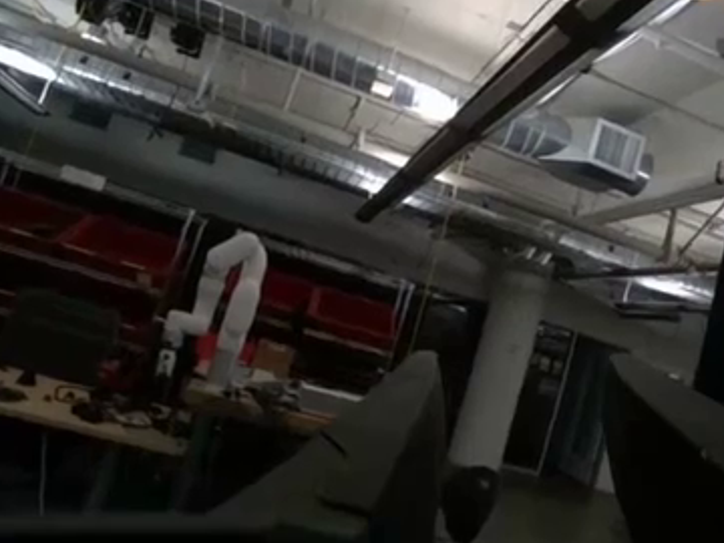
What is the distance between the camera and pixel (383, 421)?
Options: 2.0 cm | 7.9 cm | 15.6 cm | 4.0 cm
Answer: 7.9 cm
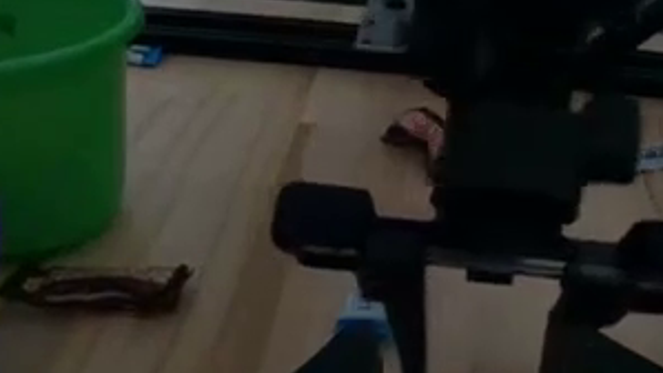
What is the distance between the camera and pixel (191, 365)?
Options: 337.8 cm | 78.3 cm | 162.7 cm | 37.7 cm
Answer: 37.7 cm
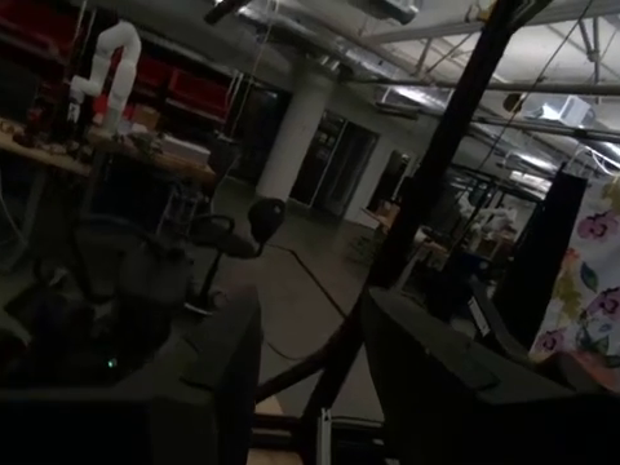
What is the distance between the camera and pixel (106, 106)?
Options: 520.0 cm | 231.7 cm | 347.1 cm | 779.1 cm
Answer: 231.7 cm
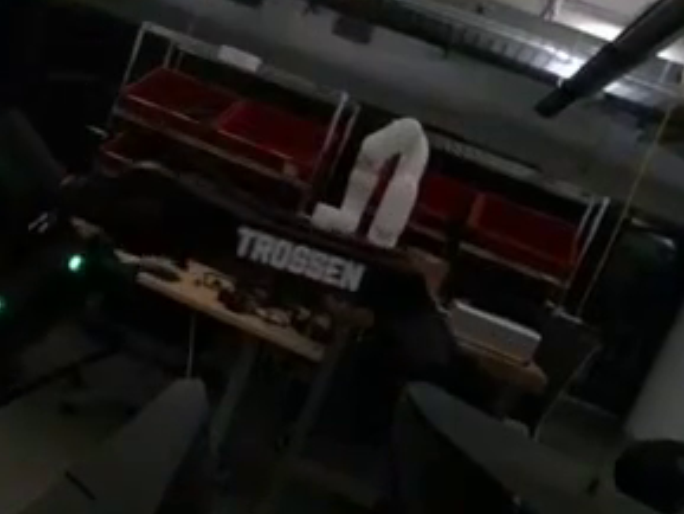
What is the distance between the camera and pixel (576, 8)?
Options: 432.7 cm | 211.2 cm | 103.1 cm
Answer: 432.7 cm
